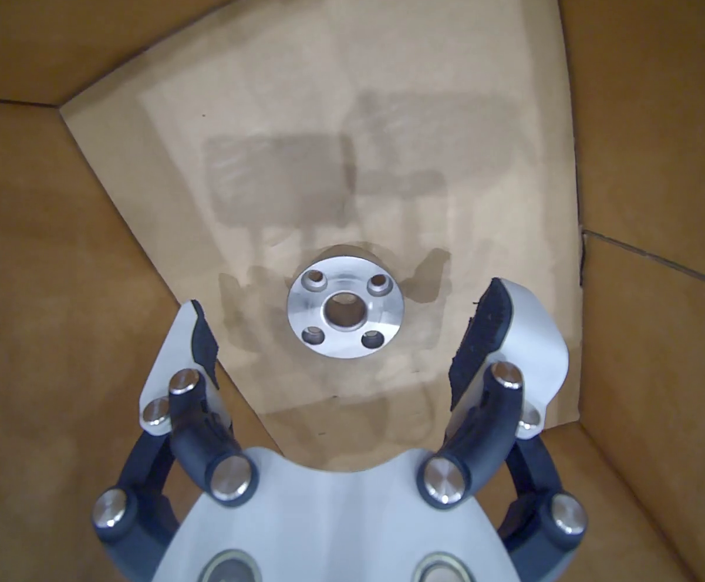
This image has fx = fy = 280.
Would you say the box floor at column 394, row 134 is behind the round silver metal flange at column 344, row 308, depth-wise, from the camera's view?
Nope
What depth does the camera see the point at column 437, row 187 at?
About 126mm
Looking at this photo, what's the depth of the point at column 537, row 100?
About 110mm
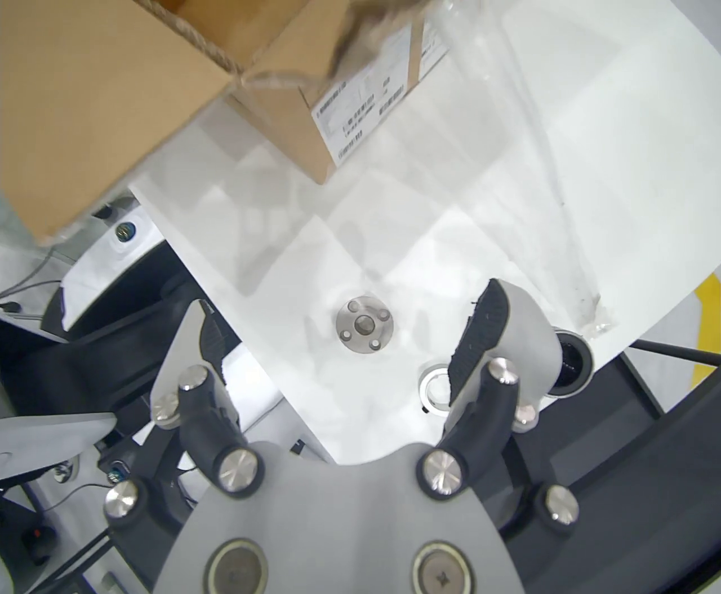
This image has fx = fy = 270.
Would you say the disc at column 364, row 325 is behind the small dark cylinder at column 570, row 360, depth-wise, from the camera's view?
Yep
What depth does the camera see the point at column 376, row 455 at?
About 285mm
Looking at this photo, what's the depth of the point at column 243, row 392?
About 592mm
